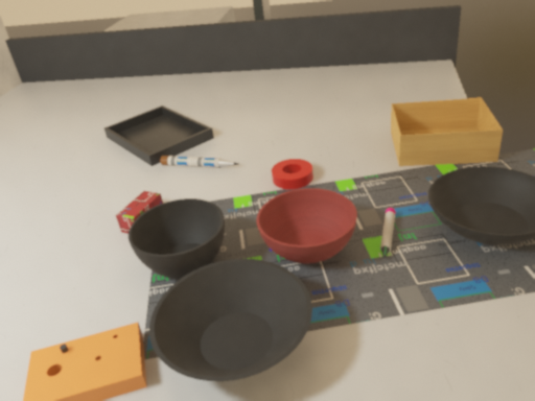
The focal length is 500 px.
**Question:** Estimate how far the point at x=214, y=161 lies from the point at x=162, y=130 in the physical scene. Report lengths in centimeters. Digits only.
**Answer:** 23

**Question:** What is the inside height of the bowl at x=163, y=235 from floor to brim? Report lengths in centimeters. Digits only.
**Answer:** 6

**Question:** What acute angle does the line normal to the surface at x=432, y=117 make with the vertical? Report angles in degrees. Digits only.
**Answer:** 90

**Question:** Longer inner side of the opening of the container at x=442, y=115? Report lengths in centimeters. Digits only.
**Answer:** 15

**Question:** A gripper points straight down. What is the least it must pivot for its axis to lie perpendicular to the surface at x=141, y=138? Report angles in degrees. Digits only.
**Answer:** 0

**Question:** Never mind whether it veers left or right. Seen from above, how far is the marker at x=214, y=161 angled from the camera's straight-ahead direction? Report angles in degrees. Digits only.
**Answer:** 70

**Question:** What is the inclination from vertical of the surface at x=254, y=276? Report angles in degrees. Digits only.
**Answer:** 42

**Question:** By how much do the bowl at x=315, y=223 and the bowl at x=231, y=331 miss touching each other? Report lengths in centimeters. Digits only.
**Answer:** 3

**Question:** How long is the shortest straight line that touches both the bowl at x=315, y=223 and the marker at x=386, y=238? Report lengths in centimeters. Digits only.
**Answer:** 4

